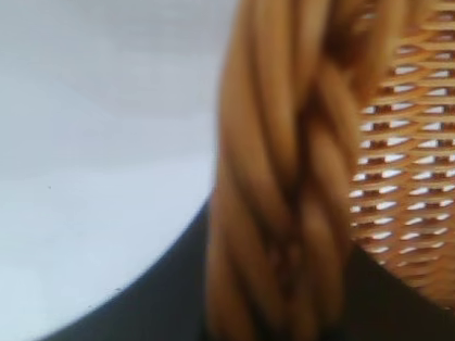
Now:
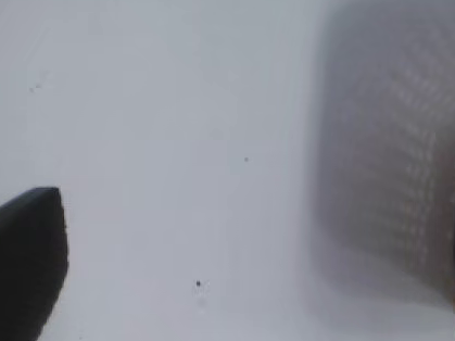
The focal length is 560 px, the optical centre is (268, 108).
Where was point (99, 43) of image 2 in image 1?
out of view
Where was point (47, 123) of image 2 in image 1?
out of view
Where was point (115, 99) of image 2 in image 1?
out of view
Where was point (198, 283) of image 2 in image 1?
out of view
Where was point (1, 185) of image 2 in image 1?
out of view
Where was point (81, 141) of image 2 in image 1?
out of view
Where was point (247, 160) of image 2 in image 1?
out of view
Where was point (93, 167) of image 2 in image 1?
out of view
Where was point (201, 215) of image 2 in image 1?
out of view
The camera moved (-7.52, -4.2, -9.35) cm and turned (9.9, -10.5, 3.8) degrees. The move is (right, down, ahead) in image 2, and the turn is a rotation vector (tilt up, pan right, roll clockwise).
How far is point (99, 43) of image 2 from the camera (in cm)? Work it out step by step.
Match in image 1: out of view, so can't triangulate
Estimated depth ~ 27.4 cm
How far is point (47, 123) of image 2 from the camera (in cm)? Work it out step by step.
Match in image 1: out of view, so can't triangulate
Estimated depth ~ 28.0 cm
